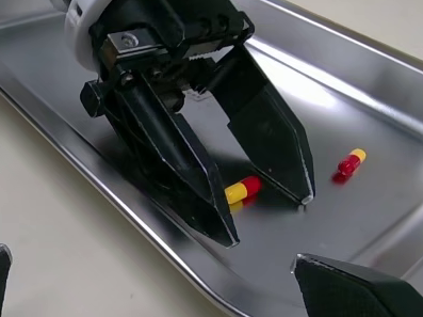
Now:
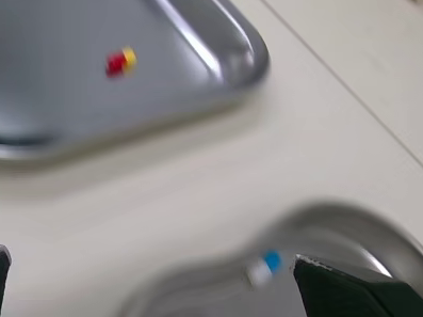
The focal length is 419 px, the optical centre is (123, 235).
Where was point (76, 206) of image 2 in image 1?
out of view
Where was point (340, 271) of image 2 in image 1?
on the gripper
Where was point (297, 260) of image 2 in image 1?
on the gripper
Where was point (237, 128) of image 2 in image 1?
out of view
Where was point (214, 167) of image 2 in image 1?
out of view
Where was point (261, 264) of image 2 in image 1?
out of view
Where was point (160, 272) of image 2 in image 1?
out of view
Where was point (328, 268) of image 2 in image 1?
on the gripper
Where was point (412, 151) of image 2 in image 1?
out of view
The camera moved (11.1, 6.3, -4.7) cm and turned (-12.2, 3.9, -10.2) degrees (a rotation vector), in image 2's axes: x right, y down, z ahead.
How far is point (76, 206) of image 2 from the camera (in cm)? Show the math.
Same point in image 1: out of view, so can't triangulate
Depth ≈ 18.9 cm
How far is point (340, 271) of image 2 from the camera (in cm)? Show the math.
Same point in image 1: it moves with the camera, so can't triangulate
Depth ≈ 8.5 cm
